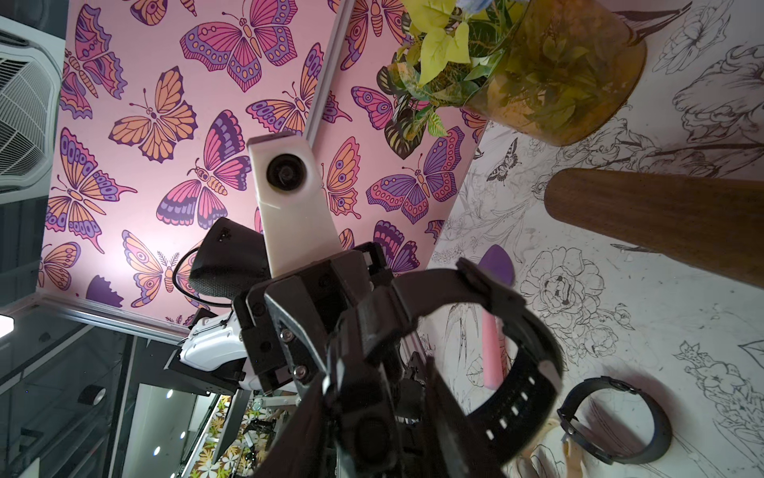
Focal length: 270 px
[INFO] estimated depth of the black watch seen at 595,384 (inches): 9.7
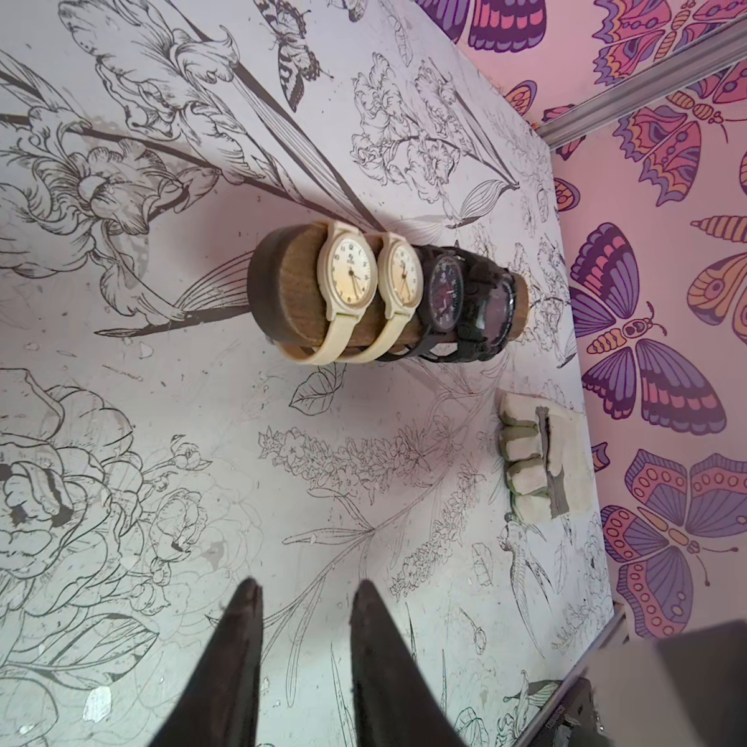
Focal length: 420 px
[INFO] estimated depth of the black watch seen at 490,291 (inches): 9.7
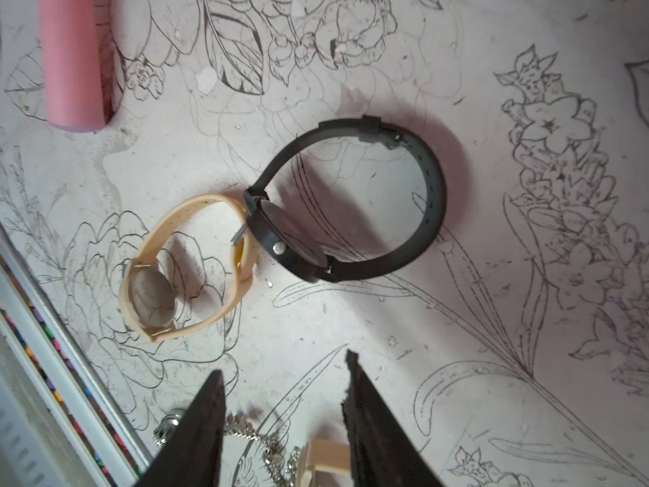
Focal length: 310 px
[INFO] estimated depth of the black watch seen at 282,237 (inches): 4.3
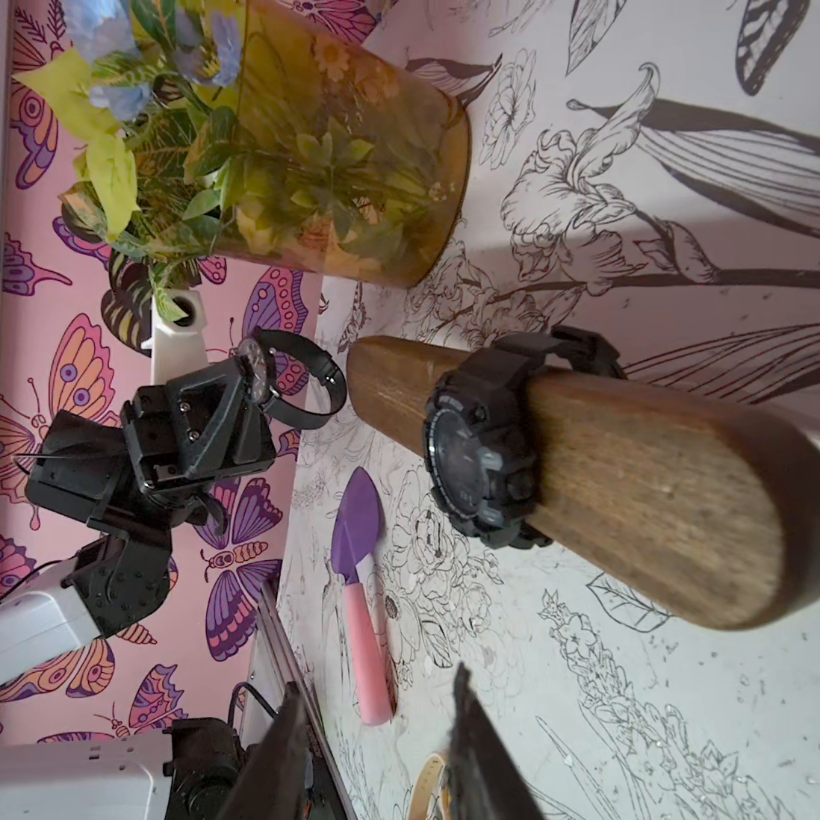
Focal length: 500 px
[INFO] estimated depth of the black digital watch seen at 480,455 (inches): 6.5
